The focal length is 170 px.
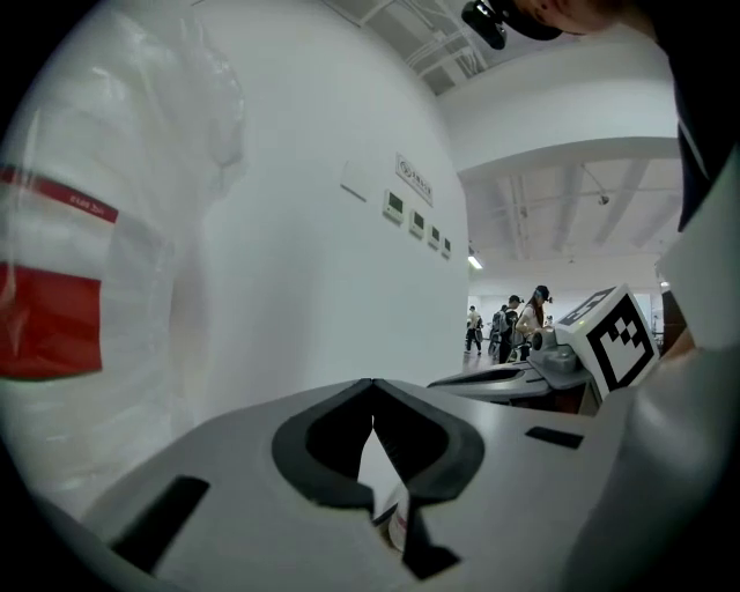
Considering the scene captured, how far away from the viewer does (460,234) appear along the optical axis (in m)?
0.97

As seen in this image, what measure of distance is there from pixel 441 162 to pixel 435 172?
18.1 centimetres

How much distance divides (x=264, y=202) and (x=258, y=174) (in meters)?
0.06

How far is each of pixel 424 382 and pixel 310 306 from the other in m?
0.60

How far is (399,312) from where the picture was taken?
54.7cm

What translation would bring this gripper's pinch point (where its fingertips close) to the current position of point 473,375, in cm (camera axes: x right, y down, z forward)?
(10.1, 3.1, 4.8)

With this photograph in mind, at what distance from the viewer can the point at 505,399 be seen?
0.292 feet

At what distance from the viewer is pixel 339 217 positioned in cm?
39.3

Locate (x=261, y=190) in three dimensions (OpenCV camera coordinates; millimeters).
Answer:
(-204, -199, 271)

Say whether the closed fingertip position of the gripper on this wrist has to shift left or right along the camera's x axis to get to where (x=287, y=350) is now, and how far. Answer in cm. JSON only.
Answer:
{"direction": "left", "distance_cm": 16.8}

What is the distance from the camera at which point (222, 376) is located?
0.752ft

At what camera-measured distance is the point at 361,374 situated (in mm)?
439

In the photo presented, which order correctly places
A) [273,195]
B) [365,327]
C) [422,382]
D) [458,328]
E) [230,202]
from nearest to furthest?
[230,202], [273,195], [365,327], [422,382], [458,328]

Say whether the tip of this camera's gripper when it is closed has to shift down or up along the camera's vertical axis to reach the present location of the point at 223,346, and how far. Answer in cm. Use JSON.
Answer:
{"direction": "down", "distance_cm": 3.3}

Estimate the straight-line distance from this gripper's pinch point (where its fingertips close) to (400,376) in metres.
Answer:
0.51

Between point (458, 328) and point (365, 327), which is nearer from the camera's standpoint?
point (365, 327)

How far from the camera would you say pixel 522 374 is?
11.4 centimetres

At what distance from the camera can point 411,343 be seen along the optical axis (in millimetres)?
595

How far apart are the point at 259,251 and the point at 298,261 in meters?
0.08

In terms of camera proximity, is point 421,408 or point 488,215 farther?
point 488,215

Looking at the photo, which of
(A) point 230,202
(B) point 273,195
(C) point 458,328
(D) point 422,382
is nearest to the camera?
(A) point 230,202

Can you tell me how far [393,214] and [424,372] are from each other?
0.62 meters

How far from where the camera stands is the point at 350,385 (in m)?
0.10

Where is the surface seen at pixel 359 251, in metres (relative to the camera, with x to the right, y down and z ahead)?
(-0.027, -0.111, 0.435)

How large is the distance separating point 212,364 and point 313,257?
27.7 centimetres

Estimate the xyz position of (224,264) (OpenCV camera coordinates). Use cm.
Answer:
(-24.0, -5.1, 23.9)
